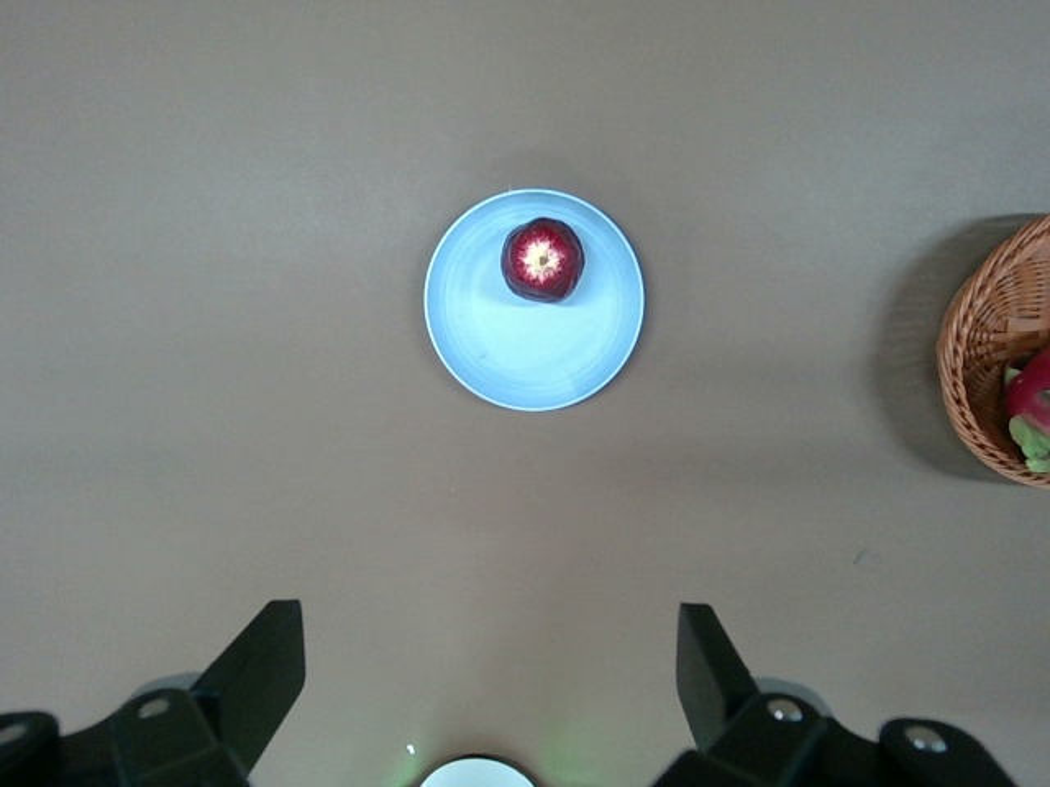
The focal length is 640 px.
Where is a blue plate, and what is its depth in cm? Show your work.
Location: (525, 353)
Opposite edges: (534, 189), (534, 412)
Size in the image = 412 - 189 = 223 px
Actual size ~ 20.2 cm
Distance = focal length * actual size / size in the image = 640 * 20.2 / 223 = 58.0 cm
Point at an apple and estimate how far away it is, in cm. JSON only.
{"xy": [542, 259], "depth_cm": 50.9}
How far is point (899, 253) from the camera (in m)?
0.58
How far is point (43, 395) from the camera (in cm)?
63.8
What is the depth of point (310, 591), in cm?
66.8
